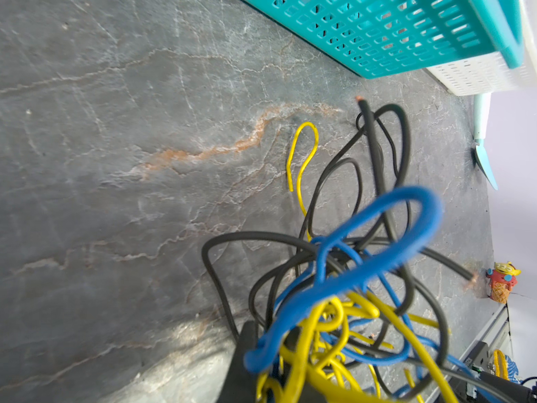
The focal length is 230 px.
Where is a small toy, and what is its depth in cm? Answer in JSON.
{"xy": [503, 276], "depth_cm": 43.1}
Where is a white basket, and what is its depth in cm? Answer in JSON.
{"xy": [482, 73], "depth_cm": 30.8}
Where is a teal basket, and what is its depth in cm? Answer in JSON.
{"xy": [384, 38], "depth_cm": 16.6}
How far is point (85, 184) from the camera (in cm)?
10.1
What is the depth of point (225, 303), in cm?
13.4
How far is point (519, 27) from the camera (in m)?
0.17
